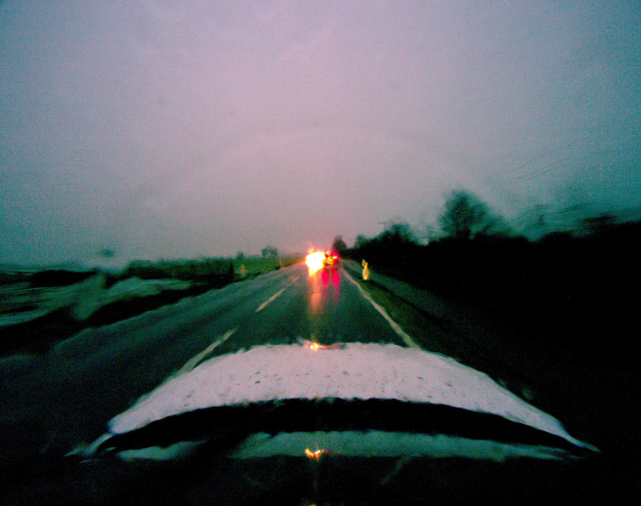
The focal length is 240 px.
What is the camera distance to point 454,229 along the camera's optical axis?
61.1 feet

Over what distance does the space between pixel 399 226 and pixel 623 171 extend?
1194 inches

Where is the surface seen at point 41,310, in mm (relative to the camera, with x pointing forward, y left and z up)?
(11996, 14184, -2917)

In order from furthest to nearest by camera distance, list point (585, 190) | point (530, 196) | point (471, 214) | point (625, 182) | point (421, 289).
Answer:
point (471, 214)
point (421, 289)
point (530, 196)
point (585, 190)
point (625, 182)

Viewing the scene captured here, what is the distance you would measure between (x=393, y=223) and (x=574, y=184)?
99.3 ft

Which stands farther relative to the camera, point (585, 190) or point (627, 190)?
point (585, 190)

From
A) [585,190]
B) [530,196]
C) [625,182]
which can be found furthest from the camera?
[530,196]

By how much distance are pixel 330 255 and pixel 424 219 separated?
10166mm

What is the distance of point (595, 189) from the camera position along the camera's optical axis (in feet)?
19.9

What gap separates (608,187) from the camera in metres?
5.34

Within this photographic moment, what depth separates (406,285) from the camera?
39.9 feet

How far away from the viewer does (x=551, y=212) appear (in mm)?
5905

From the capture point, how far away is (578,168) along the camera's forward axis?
5.67 meters

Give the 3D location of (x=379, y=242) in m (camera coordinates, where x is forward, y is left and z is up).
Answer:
(27.88, -6.40, 1.08)

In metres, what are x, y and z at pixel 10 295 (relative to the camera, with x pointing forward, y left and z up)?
(20.02, 26.29, -3.63)

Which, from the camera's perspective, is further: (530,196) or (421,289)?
(421,289)

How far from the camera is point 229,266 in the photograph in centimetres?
2466

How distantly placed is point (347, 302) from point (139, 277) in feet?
128

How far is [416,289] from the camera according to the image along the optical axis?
10848mm

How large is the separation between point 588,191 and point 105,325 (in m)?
12.3

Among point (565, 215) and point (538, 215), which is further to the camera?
point (538, 215)

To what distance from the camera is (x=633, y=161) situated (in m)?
4.99

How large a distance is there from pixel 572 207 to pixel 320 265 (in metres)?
19.9
